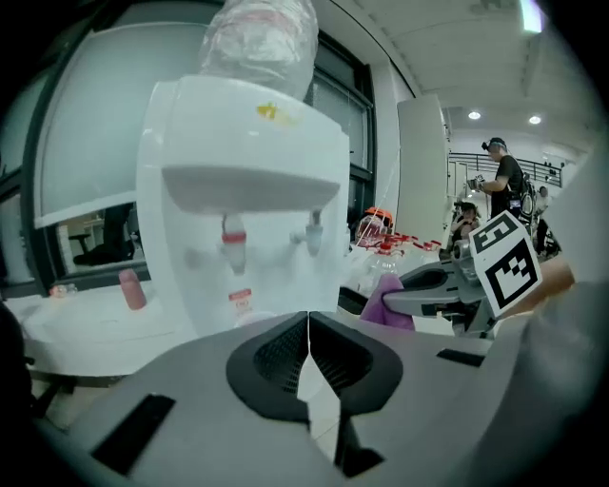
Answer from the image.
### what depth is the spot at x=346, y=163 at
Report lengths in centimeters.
23.0 cm

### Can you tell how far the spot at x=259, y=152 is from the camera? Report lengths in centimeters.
13.7 cm

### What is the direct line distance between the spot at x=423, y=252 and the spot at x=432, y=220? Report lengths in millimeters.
422 mm

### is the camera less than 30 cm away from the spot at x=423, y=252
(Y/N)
N

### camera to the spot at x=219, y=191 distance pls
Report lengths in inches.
6.0 in

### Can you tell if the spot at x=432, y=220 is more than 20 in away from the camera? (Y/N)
Y

